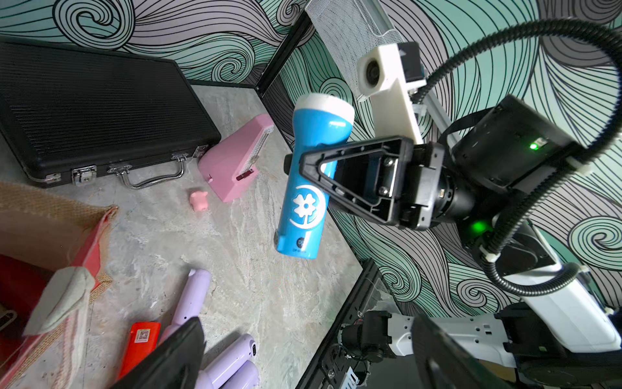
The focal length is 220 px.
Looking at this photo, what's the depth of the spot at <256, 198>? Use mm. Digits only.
575
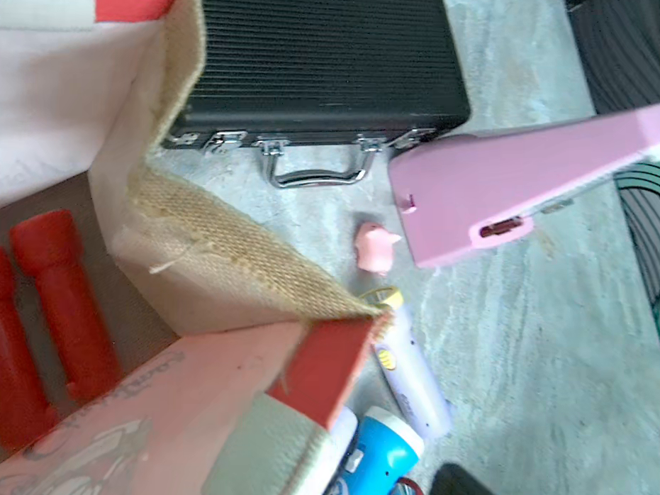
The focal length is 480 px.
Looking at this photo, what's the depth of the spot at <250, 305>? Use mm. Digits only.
213
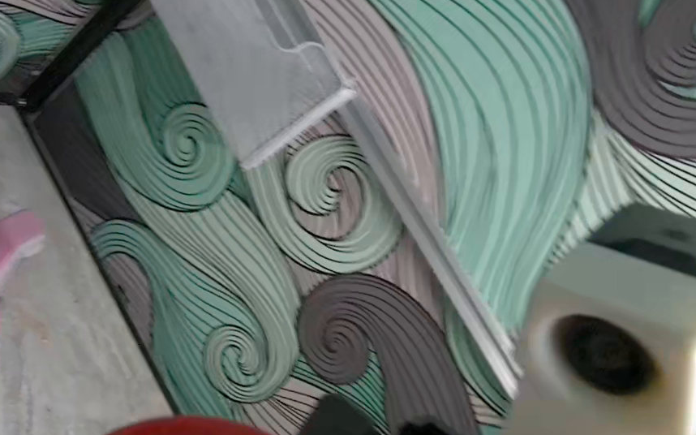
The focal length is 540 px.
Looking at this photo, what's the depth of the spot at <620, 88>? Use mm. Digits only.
647
